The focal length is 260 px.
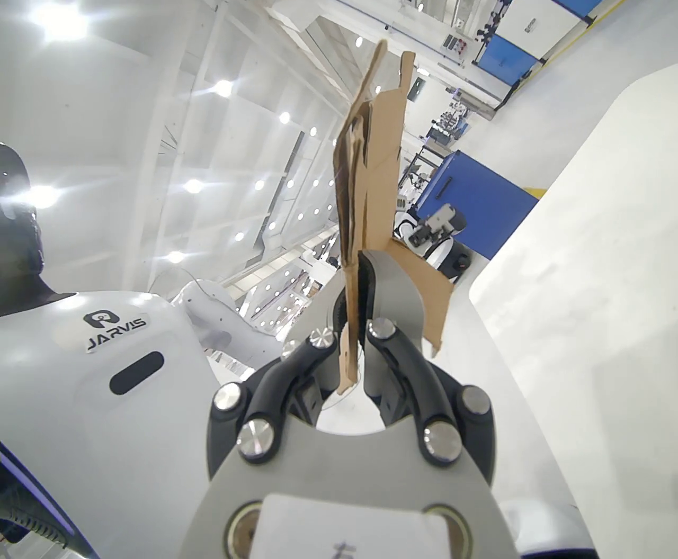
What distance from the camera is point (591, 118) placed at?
1.97 metres

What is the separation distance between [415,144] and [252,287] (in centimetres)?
505.2

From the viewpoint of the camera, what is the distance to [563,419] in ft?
0.93

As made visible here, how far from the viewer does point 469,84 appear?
492.9 cm

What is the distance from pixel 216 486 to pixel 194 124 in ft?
14.87

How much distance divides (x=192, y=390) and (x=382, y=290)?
1.169 ft

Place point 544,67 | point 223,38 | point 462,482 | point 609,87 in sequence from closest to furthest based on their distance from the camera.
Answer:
point 462,482 → point 609,87 → point 223,38 → point 544,67

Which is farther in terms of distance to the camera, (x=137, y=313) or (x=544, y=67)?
(x=544, y=67)

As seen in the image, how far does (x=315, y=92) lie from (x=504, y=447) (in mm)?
6112

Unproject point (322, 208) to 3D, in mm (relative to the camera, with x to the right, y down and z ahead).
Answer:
(-591, -1680, 7115)

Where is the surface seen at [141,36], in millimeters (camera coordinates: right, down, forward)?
(-2125, -2415, 2381)

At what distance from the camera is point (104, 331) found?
0.28m

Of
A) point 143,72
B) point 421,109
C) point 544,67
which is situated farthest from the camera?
point 421,109

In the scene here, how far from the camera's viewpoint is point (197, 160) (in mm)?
3837

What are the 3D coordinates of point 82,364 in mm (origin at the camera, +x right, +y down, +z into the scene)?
(-271, 99, 241)

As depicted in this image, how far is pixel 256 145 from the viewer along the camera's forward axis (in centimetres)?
469.4

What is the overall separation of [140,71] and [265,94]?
208.3cm

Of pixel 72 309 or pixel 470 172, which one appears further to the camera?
pixel 470 172

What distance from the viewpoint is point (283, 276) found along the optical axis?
20.941 ft

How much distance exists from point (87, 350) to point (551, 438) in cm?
52.5

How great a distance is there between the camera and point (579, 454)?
0.24 meters

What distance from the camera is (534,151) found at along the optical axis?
2668 millimetres

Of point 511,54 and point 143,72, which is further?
point 511,54
